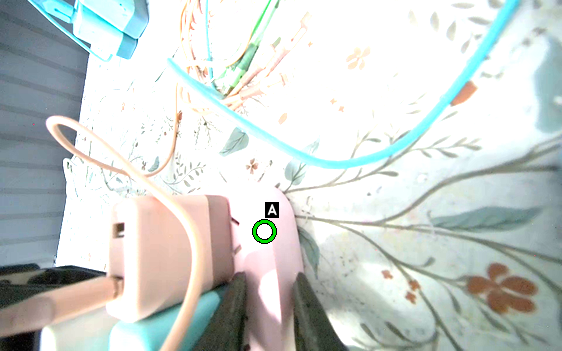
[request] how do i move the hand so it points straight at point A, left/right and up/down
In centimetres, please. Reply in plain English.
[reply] Aligning the claw with point A in the gripper's own frame takes 0.2 cm to the left and 2.1 cm up.
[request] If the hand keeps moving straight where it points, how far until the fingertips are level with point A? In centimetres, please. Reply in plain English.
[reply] Measured along the approach axis, the fingertips are short of point A by 1.1 cm.
